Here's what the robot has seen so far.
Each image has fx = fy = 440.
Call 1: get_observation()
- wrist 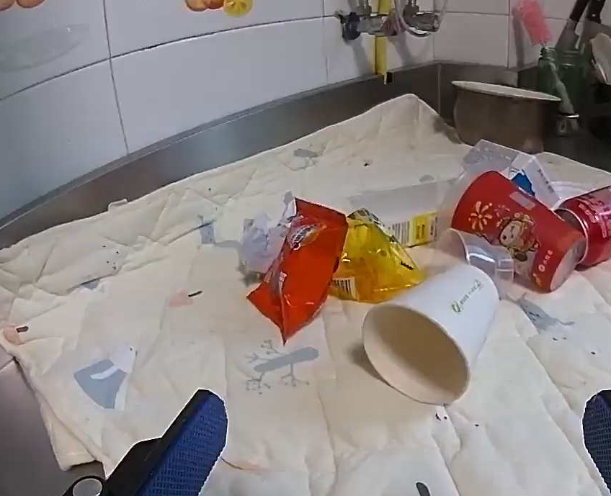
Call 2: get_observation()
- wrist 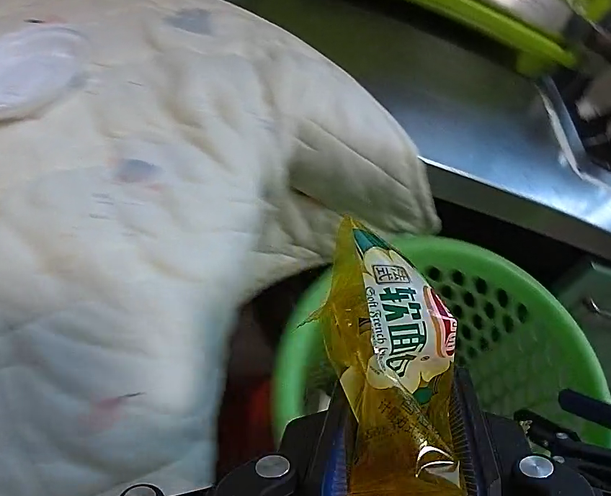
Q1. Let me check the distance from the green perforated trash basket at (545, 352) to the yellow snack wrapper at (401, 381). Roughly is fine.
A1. Approximately 31 centimetres

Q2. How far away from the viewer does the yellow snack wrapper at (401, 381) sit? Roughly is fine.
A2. Approximately 11 centimetres

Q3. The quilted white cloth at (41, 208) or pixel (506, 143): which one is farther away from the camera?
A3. Pixel (506, 143)

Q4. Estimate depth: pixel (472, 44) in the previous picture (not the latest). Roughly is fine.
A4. Approximately 76 centimetres

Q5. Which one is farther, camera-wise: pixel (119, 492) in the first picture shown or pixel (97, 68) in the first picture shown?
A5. Pixel (97, 68) in the first picture shown

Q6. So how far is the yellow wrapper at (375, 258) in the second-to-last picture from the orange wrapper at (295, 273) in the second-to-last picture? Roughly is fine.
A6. Approximately 7 centimetres

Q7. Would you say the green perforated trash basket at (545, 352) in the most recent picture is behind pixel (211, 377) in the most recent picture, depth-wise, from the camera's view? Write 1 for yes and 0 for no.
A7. 1

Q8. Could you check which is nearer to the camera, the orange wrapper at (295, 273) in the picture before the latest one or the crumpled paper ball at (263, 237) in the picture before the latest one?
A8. The orange wrapper

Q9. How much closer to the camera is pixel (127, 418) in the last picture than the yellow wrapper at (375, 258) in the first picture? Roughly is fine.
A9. 20 centimetres

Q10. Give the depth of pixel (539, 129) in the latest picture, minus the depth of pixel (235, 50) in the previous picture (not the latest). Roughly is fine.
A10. -13 centimetres

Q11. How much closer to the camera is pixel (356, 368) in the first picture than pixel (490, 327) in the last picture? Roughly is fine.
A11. 8 centimetres

